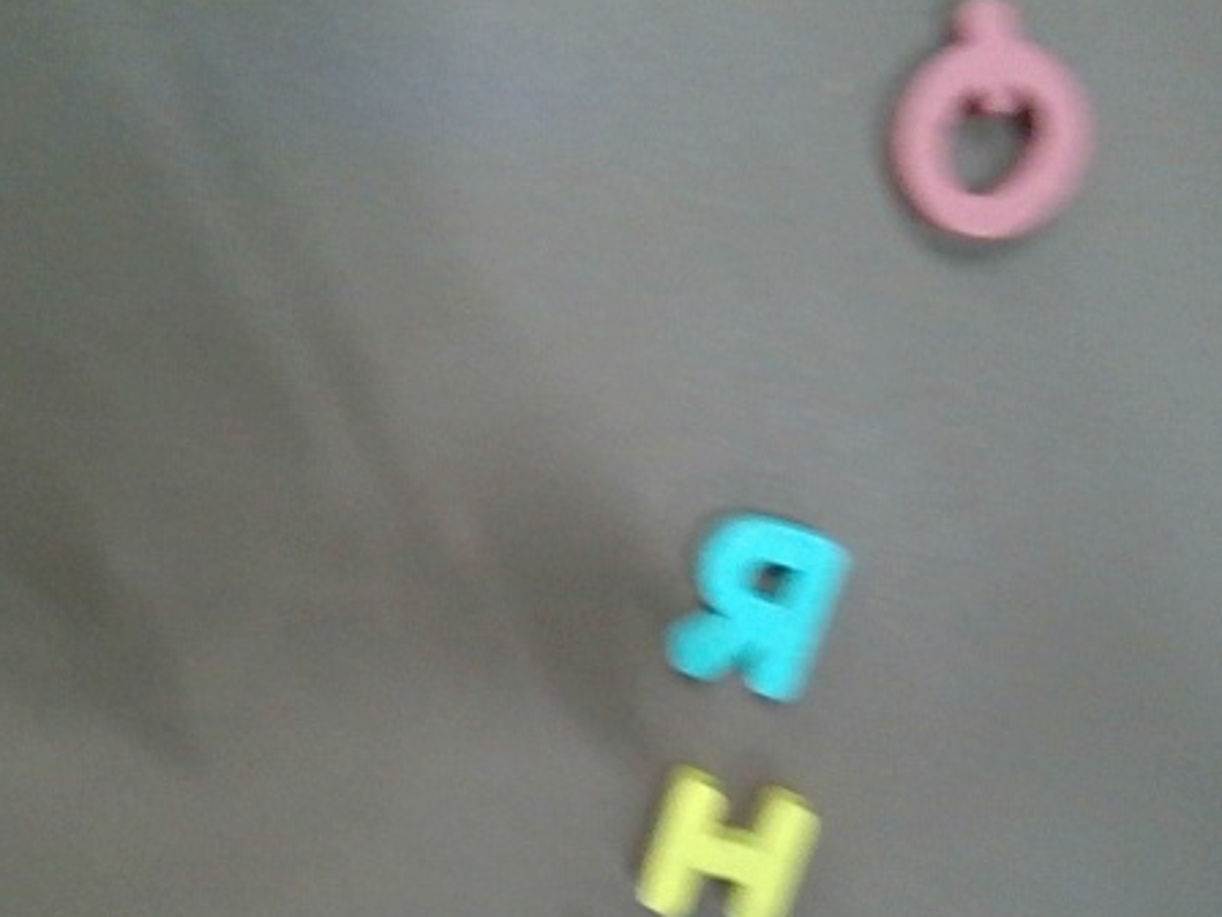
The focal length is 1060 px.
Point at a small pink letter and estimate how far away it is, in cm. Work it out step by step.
Location: (991, 69)
Endpoints: (914, 77), (1078, 180)
Apparent size = sqrt((1078 - 914)^2 + (180 - 77)^2) = 194 px
Real size ≈ 3.5 cm
Depth = focal length * real size / apparent size = 1060 * 3.5 / 194 = 19.1 cm
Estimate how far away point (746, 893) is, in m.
0.227
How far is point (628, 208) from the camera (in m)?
0.193
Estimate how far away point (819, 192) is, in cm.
19.4
